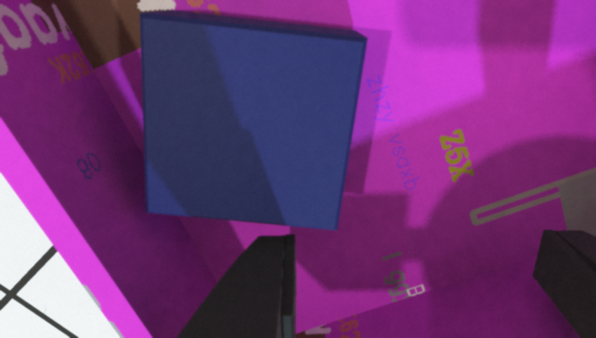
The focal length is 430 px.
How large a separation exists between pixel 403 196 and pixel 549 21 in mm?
56

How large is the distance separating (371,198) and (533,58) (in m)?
0.054

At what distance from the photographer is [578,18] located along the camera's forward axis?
10.3 centimetres

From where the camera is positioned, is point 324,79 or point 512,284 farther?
point 512,284

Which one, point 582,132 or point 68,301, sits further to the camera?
point 68,301

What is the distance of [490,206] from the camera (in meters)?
0.122

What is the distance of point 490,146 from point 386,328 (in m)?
0.060

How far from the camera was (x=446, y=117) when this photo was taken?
112 millimetres

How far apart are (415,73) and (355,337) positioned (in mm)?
78

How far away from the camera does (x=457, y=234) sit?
12.5 centimetres

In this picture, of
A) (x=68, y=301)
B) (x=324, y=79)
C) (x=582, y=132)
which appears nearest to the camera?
(x=324, y=79)

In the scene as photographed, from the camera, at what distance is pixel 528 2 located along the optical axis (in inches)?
4.00

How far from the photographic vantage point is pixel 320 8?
4.03 inches

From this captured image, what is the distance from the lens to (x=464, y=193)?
0.394 feet

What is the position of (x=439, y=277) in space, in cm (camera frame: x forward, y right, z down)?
(13.1, 4.3, 3.3)

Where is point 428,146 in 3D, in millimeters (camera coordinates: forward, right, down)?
(115, 35, -6)

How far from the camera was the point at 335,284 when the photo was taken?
132 mm

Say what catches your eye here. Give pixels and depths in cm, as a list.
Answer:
- block (247, 117): 8.9 cm
- tray (418, 181): 11.9 cm
